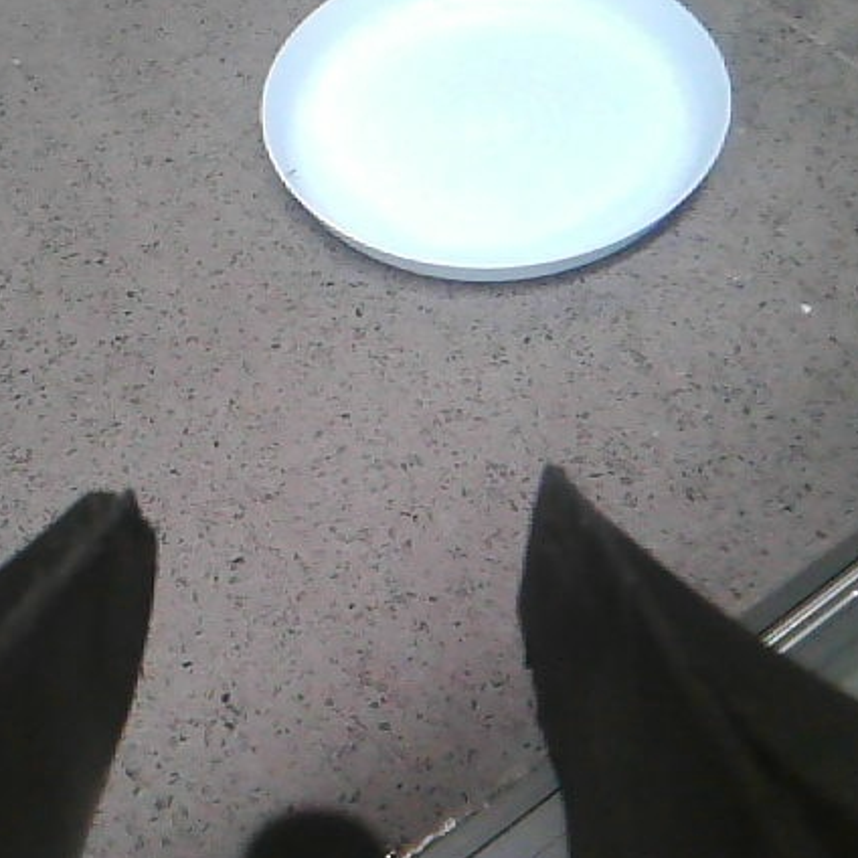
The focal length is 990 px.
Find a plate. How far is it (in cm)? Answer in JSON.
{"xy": [490, 114], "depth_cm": 40.9}
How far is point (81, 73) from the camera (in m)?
0.46
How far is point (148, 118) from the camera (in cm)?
43.7
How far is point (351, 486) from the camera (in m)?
0.32
